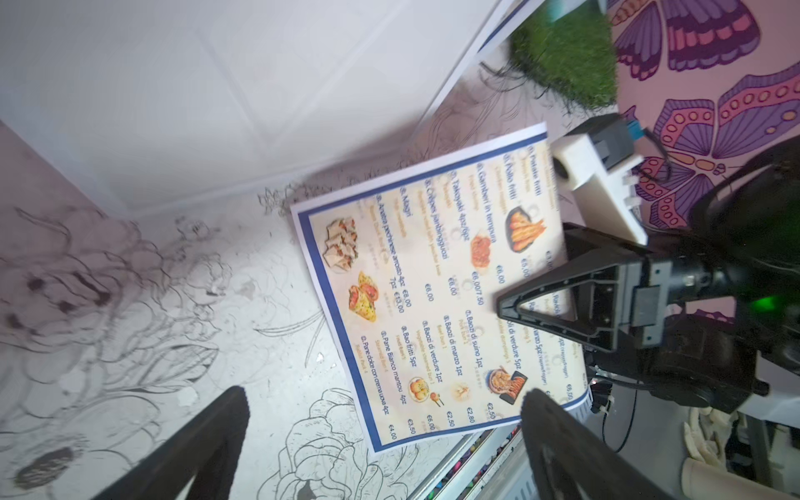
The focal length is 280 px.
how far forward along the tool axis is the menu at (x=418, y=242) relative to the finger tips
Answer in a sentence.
The gripper's remaining advance to be level with the menu at (x=418, y=242) is 123 mm.
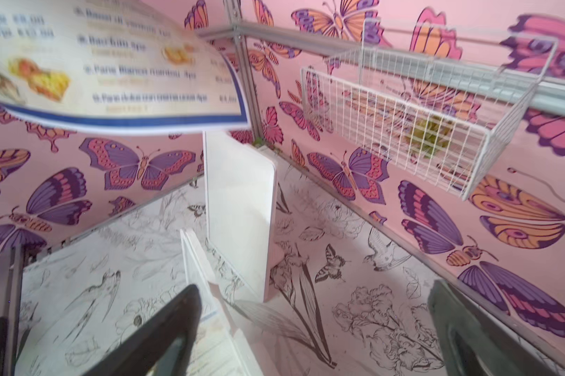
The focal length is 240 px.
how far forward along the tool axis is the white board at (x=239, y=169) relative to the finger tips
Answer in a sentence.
The gripper's remaining advance to be level with the white board at (x=239, y=169) is 320 mm.
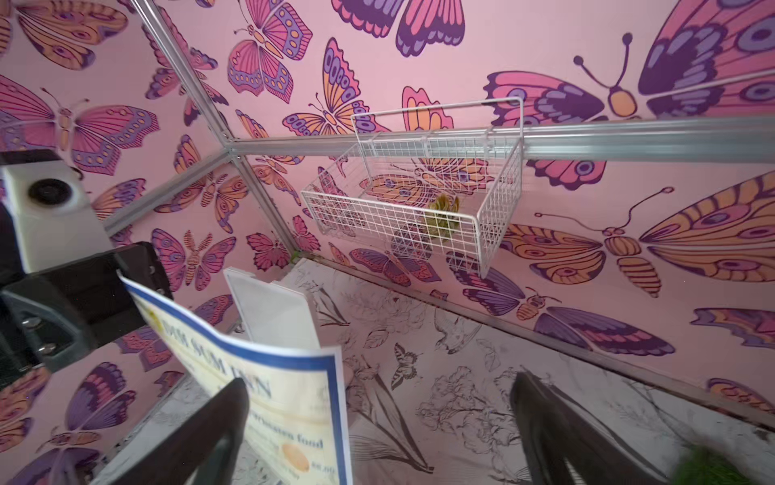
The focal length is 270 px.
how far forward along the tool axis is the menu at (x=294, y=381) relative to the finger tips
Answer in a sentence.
The gripper's remaining advance to be level with the menu at (x=294, y=381) is 23 mm.
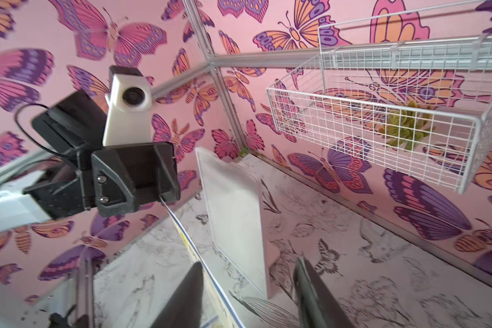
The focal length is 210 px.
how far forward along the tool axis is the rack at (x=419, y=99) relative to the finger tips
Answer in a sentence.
The gripper's remaining advance to be level with the rack at (x=419, y=99) is 297 mm.
